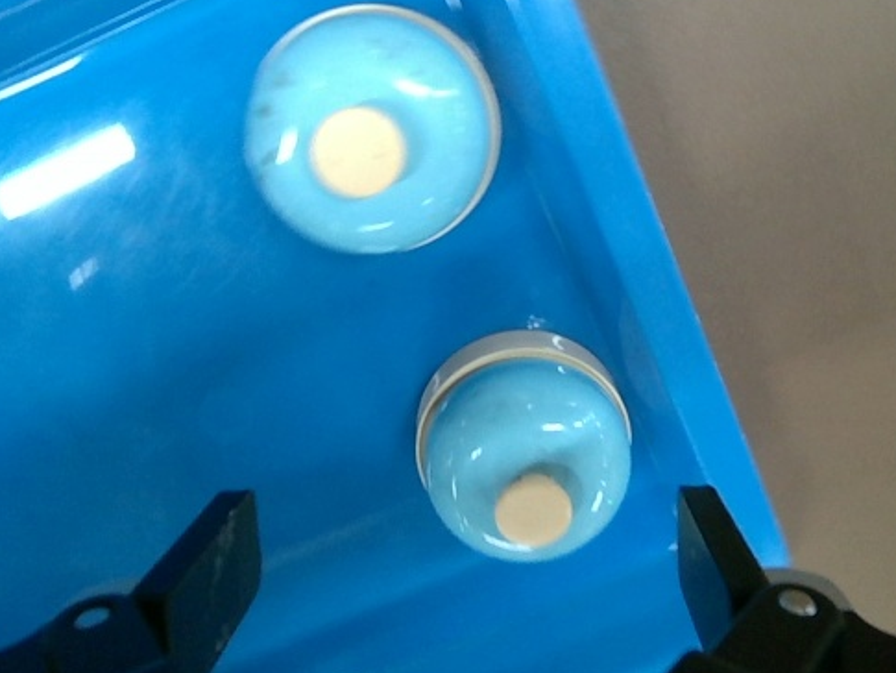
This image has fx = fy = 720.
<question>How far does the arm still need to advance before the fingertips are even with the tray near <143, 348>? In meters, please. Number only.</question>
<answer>0.046</answer>
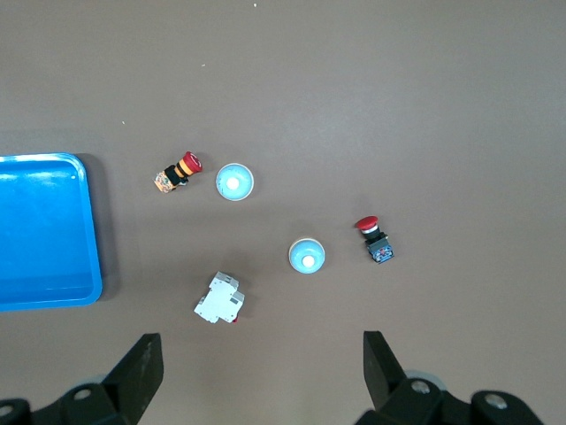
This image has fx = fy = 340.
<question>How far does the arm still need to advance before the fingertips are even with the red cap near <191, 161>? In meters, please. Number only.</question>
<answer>0.410</answer>
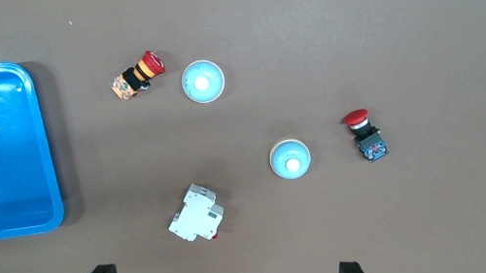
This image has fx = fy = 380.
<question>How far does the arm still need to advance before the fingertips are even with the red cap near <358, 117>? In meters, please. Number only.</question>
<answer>0.406</answer>
